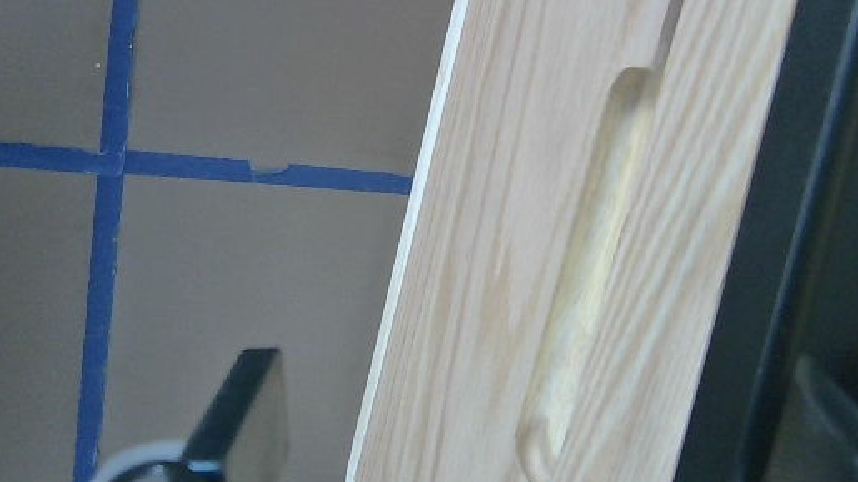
Query: What's the camera's distance to the bar at pixel x=813, y=199? Give it in cm. Return JSON.
Result: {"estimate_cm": 12}
Query: Is the bar at pixel x=813, y=199 left or right of the robot hand? Return JSON.
Result: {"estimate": "right"}
Query: Where does the bar at pixel x=813, y=199 lie vertically with respect to the gripper's line of approach, according to the wrist camera? Give it in cm. Return JSON. Use signs: + is down.
Result: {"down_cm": -4}
